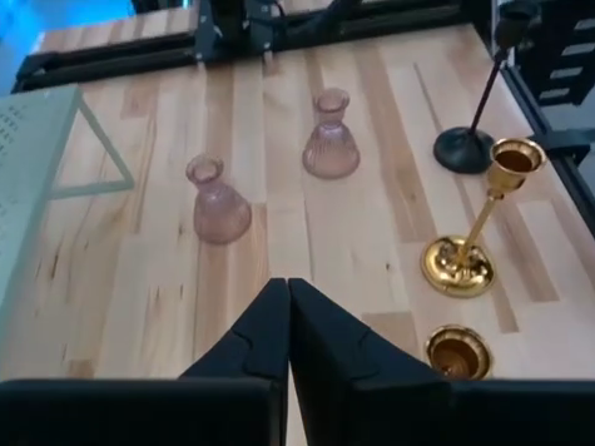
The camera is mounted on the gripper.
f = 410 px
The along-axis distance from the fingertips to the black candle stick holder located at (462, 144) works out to 38.0 centimeters.
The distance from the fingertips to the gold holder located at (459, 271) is 34.4 centimeters.
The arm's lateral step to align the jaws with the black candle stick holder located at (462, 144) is 23.4 centimeters right.
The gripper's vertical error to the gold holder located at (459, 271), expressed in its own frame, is 11.7 centimeters down.
